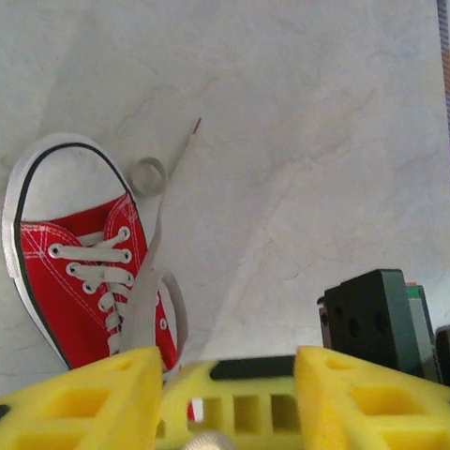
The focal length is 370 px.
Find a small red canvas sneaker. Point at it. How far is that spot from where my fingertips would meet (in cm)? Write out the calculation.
Where the fingertips would meet: at (228, 365), depth: about 9.3 cm
Small red canvas sneaker: at (75, 244), depth: about 23.4 cm
Ahead = object depth - fingertip depth = 23.4 - 9.3 = 14.1 cm
Right of the fingertips: about -9.6 cm
Down from the fingertips: about -2.4 cm
Straight-line distance = sqrt(ahead^2 + right^2 + down^2) = sqrt(14.1^2 + (-9.6)^2 + (-2.4)^2) = 17.2 cm
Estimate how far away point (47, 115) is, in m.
0.264
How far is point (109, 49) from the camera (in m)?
0.292
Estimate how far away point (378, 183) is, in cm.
52.3
